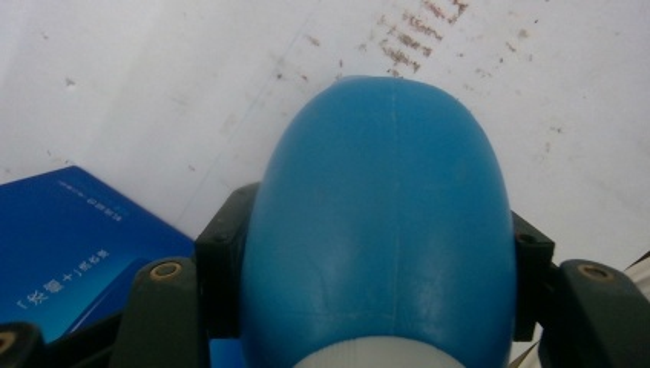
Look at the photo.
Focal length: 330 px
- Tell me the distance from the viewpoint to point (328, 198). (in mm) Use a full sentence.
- The range from the camera to point (328, 198) is 73 millimetres.
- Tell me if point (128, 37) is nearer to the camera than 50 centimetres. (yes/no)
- Yes.
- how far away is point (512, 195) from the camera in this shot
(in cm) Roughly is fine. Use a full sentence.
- The range from the camera to point (512, 195) is 25 centimetres.
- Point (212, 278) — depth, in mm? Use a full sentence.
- The camera is separated from point (212, 278) by 76 millimetres.
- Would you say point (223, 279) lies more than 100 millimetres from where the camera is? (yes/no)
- No.
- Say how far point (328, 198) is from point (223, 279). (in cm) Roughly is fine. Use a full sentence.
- Going straight from point (328, 198) to point (223, 279) covers 3 centimetres.
